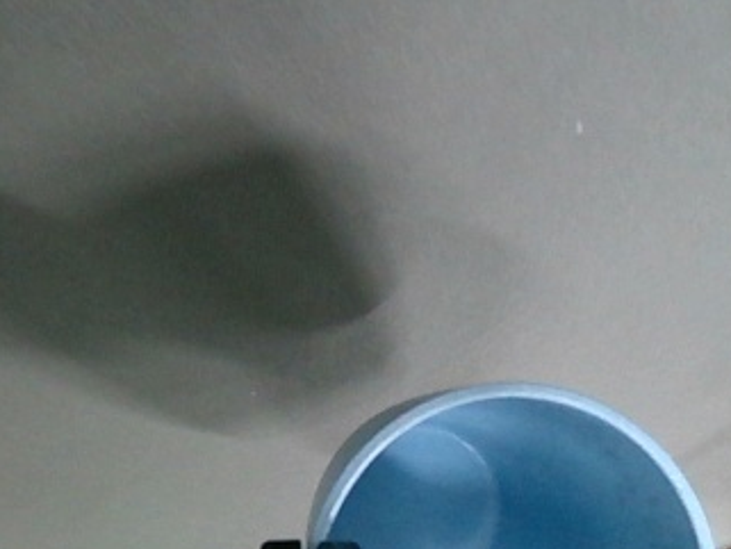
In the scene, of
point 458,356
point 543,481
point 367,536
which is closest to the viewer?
point 543,481

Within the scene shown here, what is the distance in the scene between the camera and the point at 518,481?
0.21m

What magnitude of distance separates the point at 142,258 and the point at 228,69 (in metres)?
0.05

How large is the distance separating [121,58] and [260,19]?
26 mm

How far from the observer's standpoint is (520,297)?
0.26 meters

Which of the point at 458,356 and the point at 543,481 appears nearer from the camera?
the point at 543,481

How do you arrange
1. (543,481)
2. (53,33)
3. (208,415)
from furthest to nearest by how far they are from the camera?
(208,415)
(543,481)
(53,33)

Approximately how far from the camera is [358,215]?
21.1cm

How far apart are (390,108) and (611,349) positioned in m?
0.15

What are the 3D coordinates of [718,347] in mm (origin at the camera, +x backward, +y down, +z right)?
(-335, 28, 135)

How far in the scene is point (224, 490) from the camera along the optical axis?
29.4 centimetres

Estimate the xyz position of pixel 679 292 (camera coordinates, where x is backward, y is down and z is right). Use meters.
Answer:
(-0.292, 0.006, 0.104)

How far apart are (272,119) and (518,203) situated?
0.08 metres

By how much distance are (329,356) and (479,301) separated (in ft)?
0.15

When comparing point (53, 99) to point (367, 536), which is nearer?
point (53, 99)

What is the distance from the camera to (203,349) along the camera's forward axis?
231 millimetres

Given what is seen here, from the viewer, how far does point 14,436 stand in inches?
9.17

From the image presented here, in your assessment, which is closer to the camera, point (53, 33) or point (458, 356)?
point (53, 33)

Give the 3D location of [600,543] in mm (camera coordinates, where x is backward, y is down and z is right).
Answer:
(-186, 57, 50)

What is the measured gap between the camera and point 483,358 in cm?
28.3

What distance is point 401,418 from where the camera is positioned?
0.15 m

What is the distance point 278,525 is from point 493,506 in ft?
0.42

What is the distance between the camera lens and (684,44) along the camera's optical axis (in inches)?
8.00
